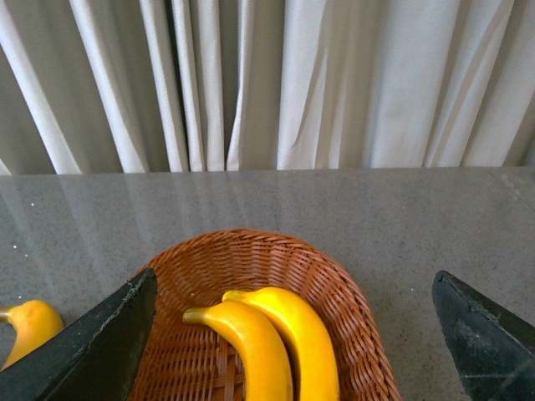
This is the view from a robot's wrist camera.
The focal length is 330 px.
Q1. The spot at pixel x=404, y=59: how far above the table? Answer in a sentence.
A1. Its height is 20.5 cm.

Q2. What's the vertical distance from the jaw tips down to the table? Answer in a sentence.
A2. The drop is 23.6 cm.

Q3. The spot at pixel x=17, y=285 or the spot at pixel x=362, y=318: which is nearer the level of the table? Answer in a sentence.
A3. The spot at pixel x=17, y=285 is lower.

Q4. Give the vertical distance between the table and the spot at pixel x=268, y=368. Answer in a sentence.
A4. Its height is 5.9 cm.

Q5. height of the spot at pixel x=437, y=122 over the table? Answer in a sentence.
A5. Its height is 9.7 cm.

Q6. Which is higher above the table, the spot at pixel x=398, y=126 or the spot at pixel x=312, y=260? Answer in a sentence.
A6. The spot at pixel x=398, y=126 is higher.

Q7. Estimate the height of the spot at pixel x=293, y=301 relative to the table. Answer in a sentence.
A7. Its height is 5.6 cm.

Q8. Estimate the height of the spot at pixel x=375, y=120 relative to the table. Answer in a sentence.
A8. It's 9.5 cm up.

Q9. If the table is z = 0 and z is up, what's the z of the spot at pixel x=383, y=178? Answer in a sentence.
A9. It's 0.0 cm up.

